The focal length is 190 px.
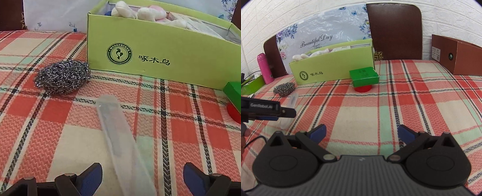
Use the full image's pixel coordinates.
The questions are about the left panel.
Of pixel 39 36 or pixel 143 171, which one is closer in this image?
pixel 143 171

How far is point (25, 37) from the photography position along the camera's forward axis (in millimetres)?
369

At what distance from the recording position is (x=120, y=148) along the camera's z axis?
0.615ft

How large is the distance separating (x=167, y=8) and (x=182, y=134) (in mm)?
272

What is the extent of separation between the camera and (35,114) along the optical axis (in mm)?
211

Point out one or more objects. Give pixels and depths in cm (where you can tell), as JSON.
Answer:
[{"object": "clear plastic case", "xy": [125, 149]}, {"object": "steel wool scrubber", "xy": [62, 78], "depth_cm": 21.3}, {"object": "light green box", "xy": [170, 55], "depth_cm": 25.7}, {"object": "red round lid", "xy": [238, 117], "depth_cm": 23.8}]

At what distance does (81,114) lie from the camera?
0.22m

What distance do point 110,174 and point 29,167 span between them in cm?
8.0

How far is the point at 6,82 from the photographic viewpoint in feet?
0.81

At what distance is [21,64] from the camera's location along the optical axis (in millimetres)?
284

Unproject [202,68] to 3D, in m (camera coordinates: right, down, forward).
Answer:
(0.123, -0.047, 0.265)

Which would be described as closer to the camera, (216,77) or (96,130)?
(96,130)

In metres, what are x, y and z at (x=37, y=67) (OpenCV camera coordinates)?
(-0.134, -0.051, 0.278)

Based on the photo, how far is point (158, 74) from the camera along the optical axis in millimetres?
284

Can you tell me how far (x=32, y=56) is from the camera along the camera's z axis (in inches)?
11.97

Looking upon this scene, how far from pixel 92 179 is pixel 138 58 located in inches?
7.67

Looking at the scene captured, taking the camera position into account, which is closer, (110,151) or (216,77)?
(110,151)

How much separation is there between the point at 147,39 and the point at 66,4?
0.813ft
